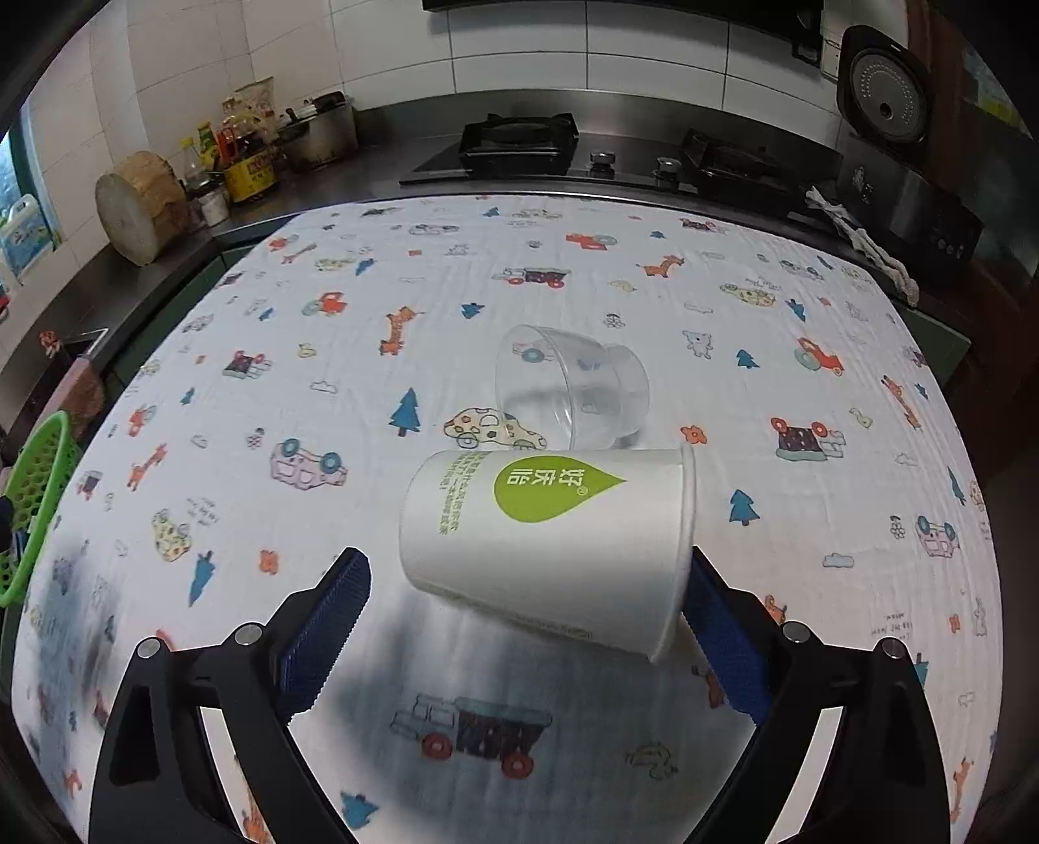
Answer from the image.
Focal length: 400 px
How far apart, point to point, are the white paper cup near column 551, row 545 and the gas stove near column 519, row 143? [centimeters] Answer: 76.1 centimeters.
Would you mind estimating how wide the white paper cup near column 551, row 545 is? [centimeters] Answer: 5.2 centimeters.
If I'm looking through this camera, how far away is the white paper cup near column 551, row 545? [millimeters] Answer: 101 millimeters.
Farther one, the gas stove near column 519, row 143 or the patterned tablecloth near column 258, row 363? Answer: The gas stove.
